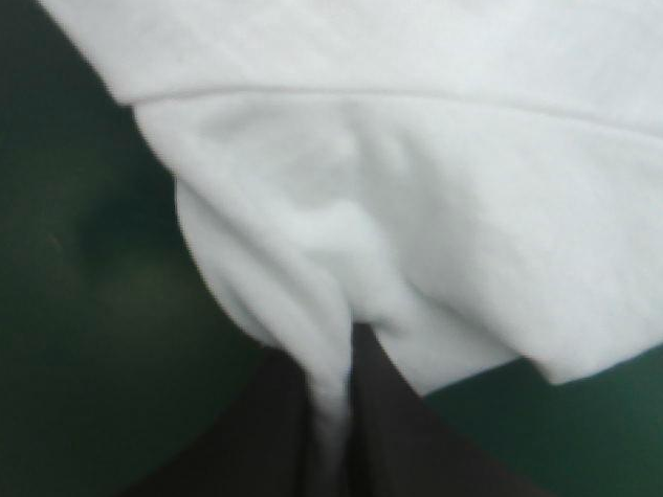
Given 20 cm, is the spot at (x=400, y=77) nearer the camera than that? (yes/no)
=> Yes.
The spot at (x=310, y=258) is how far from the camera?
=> 10.2 cm.
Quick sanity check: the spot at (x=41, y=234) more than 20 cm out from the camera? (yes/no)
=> No.
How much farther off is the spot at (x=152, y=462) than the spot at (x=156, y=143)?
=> 3.0 cm.
